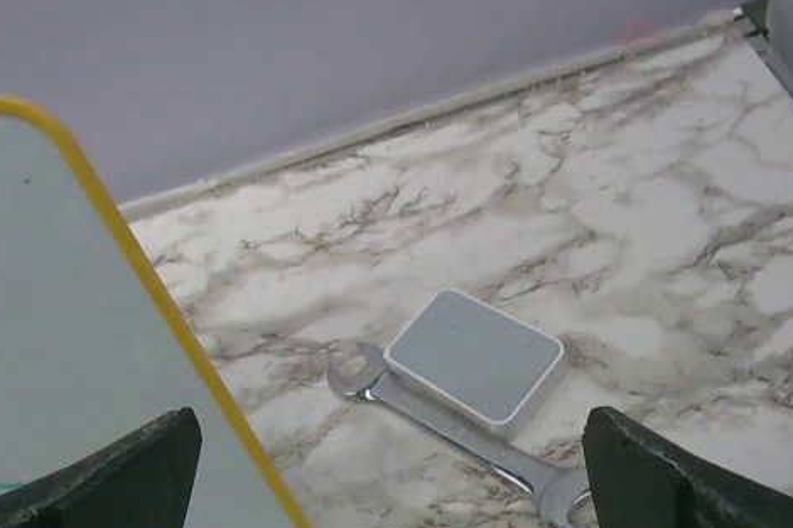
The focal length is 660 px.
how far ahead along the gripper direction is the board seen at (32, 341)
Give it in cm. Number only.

9.6

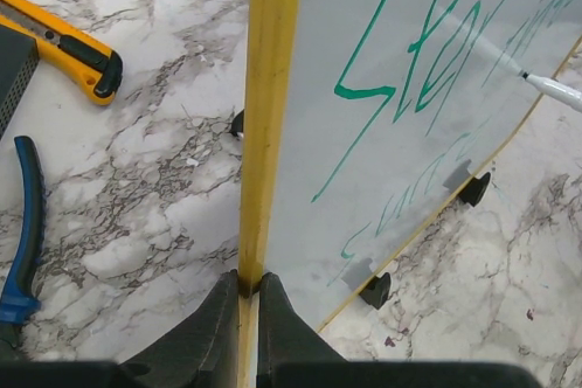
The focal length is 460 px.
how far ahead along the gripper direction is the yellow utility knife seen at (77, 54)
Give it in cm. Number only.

19.0

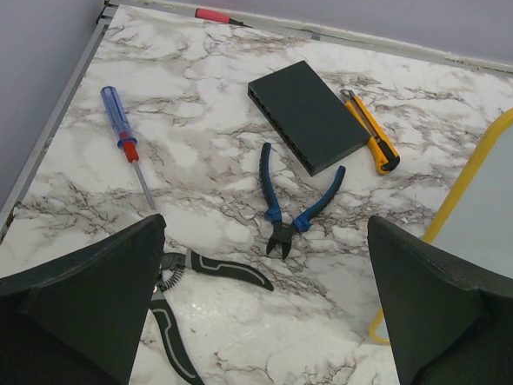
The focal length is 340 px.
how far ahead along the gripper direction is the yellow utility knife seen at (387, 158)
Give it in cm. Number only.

23.8

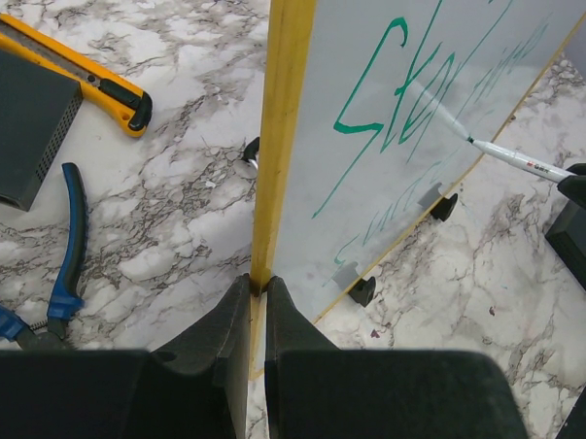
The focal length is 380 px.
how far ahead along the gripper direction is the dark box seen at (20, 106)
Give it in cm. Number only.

15.5

